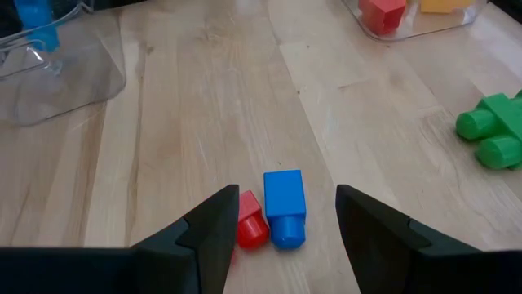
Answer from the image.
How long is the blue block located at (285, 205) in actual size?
6.0cm

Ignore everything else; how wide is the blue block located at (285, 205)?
3.1cm

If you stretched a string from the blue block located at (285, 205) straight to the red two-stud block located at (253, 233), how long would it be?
3.3cm

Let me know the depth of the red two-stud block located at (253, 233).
20.3cm

